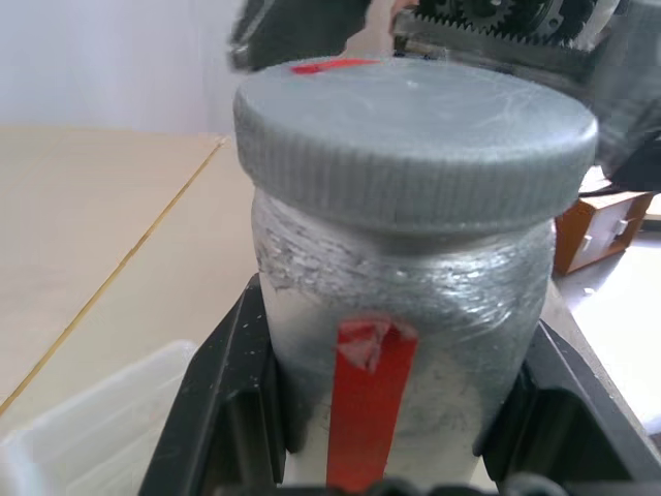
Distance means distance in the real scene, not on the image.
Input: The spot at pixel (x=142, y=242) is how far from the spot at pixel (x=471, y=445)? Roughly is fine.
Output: 391mm
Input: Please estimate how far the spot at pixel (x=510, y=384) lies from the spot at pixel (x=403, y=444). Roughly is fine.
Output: 19mm
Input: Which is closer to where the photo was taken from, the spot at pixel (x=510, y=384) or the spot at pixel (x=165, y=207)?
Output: the spot at pixel (x=510, y=384)
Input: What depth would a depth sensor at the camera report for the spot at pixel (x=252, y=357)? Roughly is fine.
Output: 64mm
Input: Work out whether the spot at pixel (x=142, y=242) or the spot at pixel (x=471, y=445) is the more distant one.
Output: the spot at pixel (x=142, y=242)
